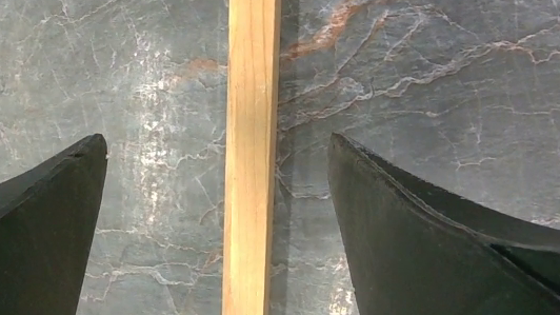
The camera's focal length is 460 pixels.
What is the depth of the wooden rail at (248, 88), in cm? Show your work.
Physical size ≈ 2.0 cm
Opposite edges: (228, 88), (277, 90)
Size in pixels = sqrt((277 - 228)^2 + (90 - 88)^2) = 49 px
Depth = focal length * physical size / size in pixels = 460 * 2.0 / 49 = 18.8 cm
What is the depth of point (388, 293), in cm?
9.7
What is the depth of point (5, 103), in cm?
23.6
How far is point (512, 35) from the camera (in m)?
0.166
